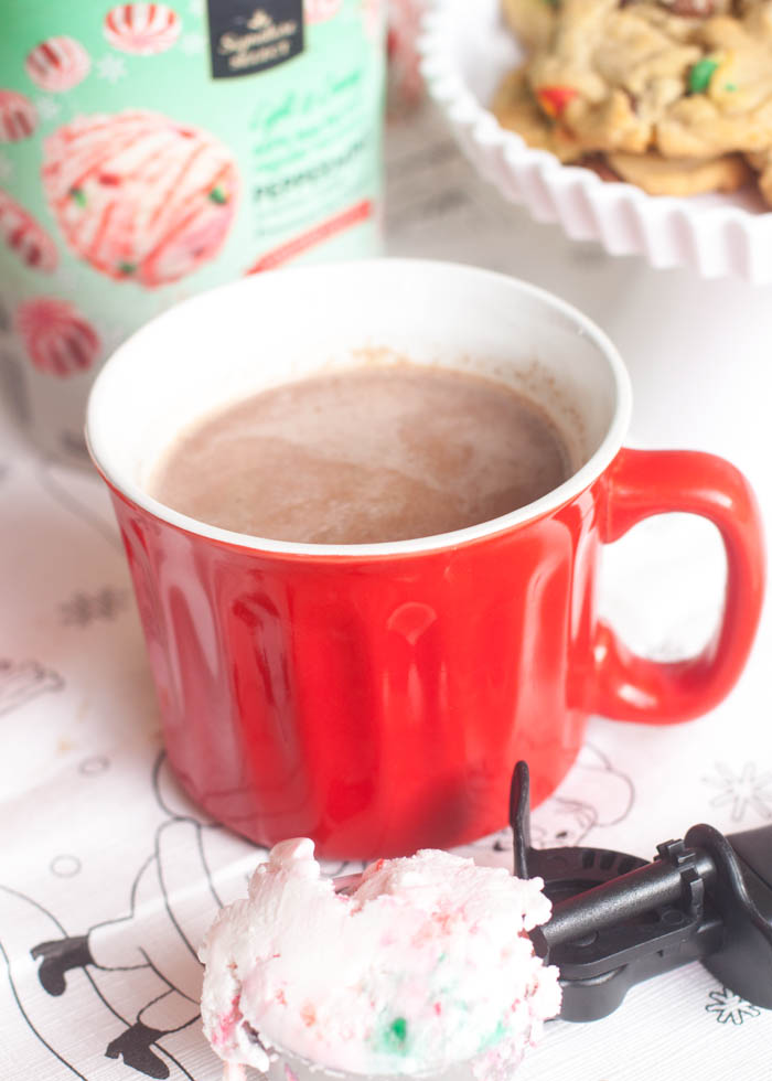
The white mug interior sits 38.7 cm from the camera.
The width of the mug handle seen at [742, 591] is 3.2 cm.
The actual distance between the white mug interior seen at [355, 334] and the mug handle seen at [742, 591] is close to 9.9 cm.
The distance from the camera to the mug handle seen at [742, 591] is 34.8 cm.
In the comparison of the mug handle seen at [742, 591] and the white mug interior, the larger is the white mug interior.
